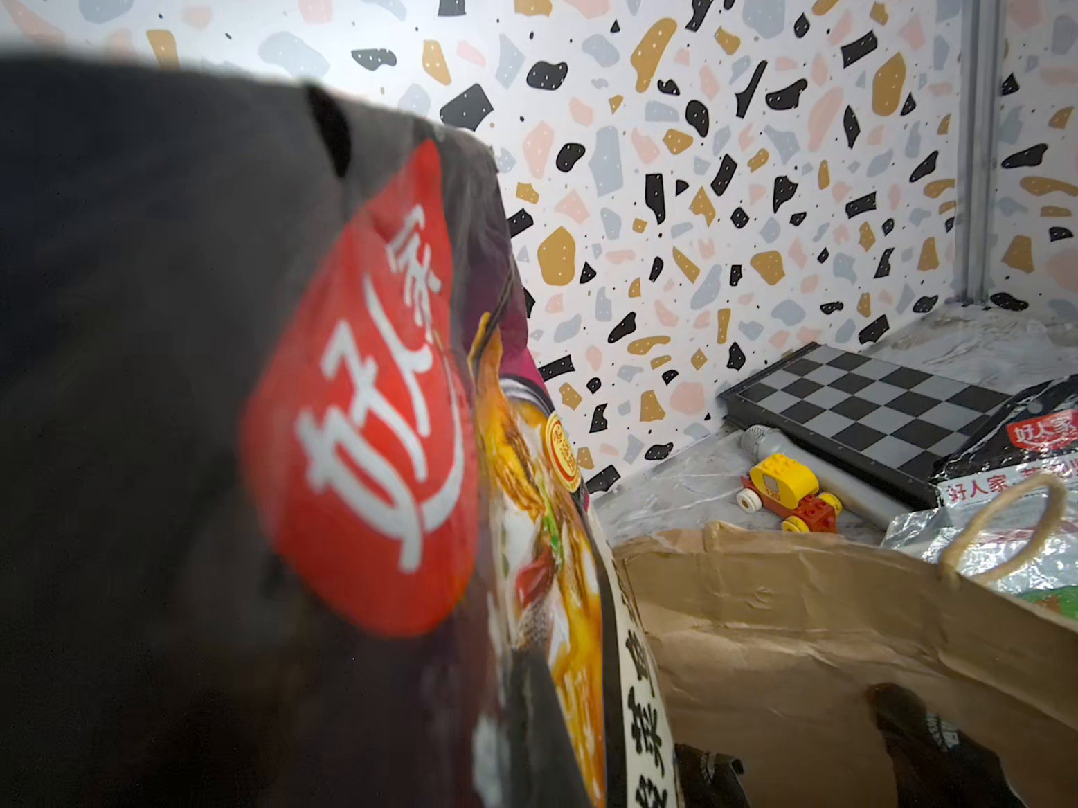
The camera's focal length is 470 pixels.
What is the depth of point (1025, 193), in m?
0.648
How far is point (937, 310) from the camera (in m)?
0.759
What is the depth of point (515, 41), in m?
0.499
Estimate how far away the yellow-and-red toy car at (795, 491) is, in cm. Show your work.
Actual size ≈ 6.0 cm
Opposite edges: (783, 517), (807, 467)
Size in pixels = √((807 − 783)² + (517 − 467)²) = 55 px
Distance from the camera = focal length × actual size / size in pixels = 470 × 6.0 / 55 = 51.3 cm
